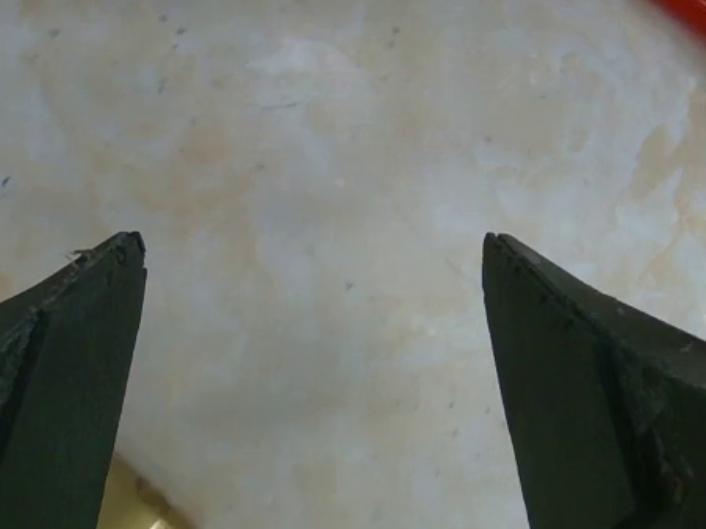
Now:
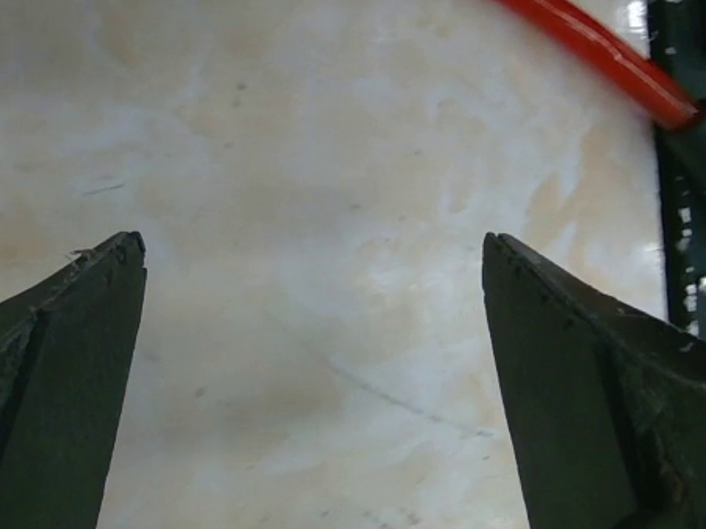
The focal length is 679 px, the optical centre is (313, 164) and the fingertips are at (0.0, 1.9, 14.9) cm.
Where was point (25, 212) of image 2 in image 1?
[215, 120]
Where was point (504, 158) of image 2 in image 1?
[619, 108]
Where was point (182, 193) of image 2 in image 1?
[343, 114]
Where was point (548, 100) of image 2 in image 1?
[659, 62]
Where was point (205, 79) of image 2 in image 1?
[367, 21]
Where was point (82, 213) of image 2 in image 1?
[260, 125]
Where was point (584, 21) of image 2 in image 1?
out of view
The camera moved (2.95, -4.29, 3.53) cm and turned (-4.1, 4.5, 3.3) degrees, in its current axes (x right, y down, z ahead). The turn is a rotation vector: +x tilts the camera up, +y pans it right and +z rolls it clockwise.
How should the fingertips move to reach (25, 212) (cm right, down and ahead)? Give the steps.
Same point in image 1: (215, 120)
Lens distortion: small
With the camera's turn undone = (215, 120) rotated by (4.1, -4.5, -3.3) degrees = (155, 77)
Parallax in y = 77 − 212 = -135 px
Pixels from centre = 77 − 164 = -87 px
Depth = (focal length × move down − pixels from centre × move ahead) / parallax = (679 × (-4.29) − (-87) × 3.53) / (-135) = (-2912.91 − (-307.11)) / (-135) = -2605.8 / (-135) = 19.3 cm
Right of the camera = (x − centre x) × depth / focal length = (25 − 313) × 19.3 / 679 = -8.2 cm
Down from the camera = (y − centre y) × depth / focal length = (212 − 164) × 19.3 / 679 = 1.4 cm
Offset = (right, down, depth) − fingertips = (-8.2, 1.4, 19.3) − (0.0, 1.9, 14.9) = (-8.2, -0.5, 4.4) cm
Would the fingertips close on that exact spot? no
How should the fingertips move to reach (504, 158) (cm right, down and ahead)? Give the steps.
Same point in image 1: (619, 108)
Lens distortion: small
With the camera's turn undone = (619, 108) rotated by (4.1, -4.5, -3.3) degrees = (554, 46)
Parallax in y = 46 − 158 = -112 px
Pixels from centre = 46 − 164 = -118 px
Depth = (focal length × move down − pixels from centre × move ahead) / parallax = (679 × (-4.29) − (-118) × 3.53) / (-112) = (-2912.91 − (-416.54)) / (-112) = -2496.37 / (-112) = 22.3 cm
Right of the camera = (x − centre x) × depth / focal length = (504 − 313) × 22.3 / 679 = 6.3 cm
Down from the camera = (y − centre y) × depth / focal length = (158 − 164) × 22.3 / 679 = -0.2 cm
Offset = (right, down, depth) − fingertips = (6.3, -0.2, 22.3) − (0.0, 1.9, 14.9) = (6.3, -2.1, 7.4) cm
Would the fingertips close on that exact spot? no
